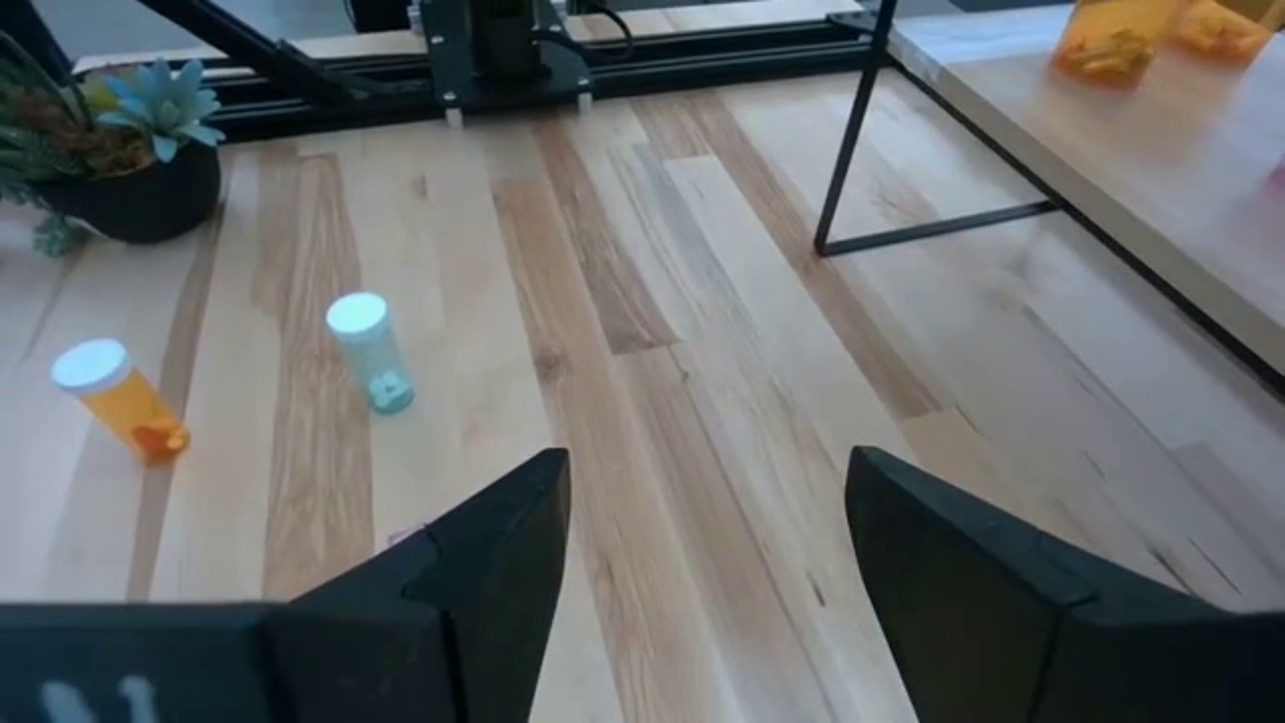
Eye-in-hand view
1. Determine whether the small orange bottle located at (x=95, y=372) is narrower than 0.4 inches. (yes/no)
No
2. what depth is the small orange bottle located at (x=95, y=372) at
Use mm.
267
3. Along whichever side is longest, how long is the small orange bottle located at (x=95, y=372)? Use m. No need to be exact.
0.06
